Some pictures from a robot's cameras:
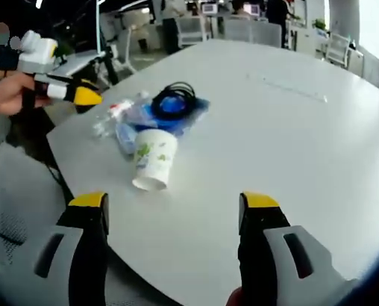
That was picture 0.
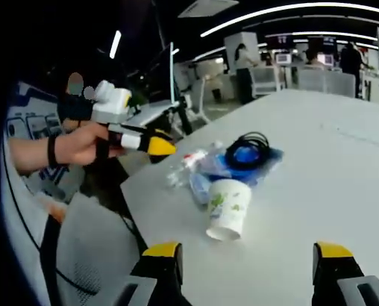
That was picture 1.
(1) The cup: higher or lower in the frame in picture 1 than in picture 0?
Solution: lower
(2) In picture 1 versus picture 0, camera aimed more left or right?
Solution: left
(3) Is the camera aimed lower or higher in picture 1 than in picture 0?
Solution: higher
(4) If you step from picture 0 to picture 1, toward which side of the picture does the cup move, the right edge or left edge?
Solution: right edge
